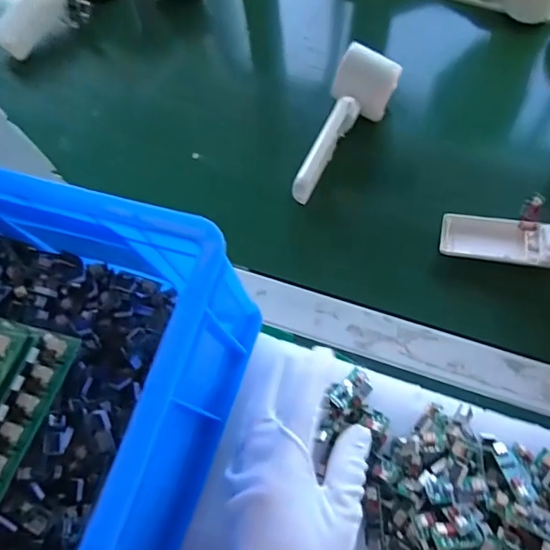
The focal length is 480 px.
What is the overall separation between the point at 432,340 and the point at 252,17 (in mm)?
540

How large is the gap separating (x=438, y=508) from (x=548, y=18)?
54.3 centimetres

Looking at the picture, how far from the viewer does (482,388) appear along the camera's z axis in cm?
37.4

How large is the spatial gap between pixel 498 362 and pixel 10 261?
39.4 centimetres

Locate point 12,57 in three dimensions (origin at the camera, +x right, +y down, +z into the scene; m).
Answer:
(-0.278, -0.233, 0.580)

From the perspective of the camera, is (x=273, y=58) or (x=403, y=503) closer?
(x=403, y=503)

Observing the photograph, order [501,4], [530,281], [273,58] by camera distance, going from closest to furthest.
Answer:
[530,281], [501,4], [273,58]

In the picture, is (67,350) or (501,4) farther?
(501,4)

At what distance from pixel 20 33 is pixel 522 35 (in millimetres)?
557

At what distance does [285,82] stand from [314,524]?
72.7 cm

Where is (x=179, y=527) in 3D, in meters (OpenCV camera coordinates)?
(-0.061, 0.169, 0.318)

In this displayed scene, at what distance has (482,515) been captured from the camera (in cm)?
28.1

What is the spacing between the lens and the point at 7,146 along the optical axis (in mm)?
356

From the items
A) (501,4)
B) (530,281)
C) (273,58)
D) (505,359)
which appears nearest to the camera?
(505,359)

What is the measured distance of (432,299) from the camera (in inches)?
19.06

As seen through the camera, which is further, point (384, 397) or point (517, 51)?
point (517, 51)

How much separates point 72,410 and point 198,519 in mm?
113

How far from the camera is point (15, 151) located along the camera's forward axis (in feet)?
1.19

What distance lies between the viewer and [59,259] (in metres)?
0.39

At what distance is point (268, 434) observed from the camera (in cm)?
28.5

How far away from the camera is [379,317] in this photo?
0.41 metres

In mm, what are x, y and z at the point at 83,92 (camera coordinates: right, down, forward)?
(-200, -194, 563)

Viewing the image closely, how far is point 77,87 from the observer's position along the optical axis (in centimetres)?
56.7
